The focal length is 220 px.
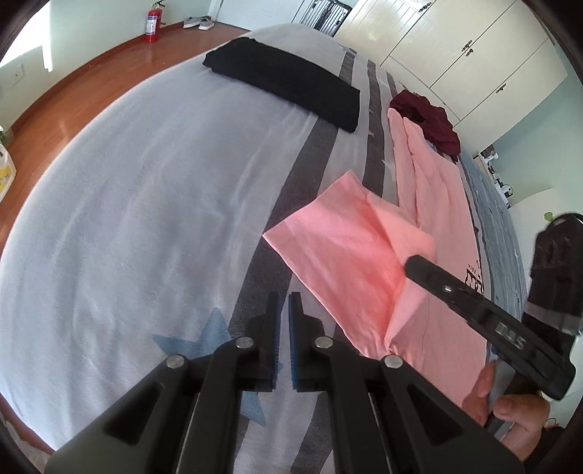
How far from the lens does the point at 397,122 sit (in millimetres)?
470

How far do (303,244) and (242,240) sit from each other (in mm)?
63

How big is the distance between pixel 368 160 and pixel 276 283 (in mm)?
264

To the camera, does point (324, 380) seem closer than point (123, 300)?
Yes

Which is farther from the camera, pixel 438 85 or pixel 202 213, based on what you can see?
pixel 438 85

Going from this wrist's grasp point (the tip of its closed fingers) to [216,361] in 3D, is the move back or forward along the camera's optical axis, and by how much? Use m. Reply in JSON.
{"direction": "back", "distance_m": 0.064}

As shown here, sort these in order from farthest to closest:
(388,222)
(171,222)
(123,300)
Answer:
1. (388,222)
2. (171,222)
3. (123,300)

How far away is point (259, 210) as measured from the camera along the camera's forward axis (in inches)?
8.97

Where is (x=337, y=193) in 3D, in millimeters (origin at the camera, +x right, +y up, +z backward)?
(64, 55, -268)

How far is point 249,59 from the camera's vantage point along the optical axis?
0.956 ft

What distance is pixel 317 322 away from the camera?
94 mm

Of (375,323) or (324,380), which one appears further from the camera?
(375,323)

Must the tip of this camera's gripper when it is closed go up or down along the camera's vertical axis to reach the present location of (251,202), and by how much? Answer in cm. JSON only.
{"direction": "up", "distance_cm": 7.1}

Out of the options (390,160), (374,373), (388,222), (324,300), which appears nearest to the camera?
(374,373)

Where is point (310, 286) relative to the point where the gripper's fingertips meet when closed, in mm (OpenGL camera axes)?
(24, -12, -83)

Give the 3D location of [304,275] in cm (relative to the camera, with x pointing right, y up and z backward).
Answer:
(1.8, -3.7, -21.6)

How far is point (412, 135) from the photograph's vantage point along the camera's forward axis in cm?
47.5

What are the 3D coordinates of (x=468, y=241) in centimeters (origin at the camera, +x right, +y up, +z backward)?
(43.6, -0.7, -40.5)

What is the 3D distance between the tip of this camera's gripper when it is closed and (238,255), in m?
0.08

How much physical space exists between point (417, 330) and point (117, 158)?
1.343ft

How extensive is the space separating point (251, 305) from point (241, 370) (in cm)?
12.0

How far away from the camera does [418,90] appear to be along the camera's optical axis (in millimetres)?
1192

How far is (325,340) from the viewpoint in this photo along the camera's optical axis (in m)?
0.08

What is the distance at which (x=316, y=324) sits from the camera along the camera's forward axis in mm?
93

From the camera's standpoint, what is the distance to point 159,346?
142mm

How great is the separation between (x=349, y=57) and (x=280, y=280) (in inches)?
34.80

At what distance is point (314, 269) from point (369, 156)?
240 mm
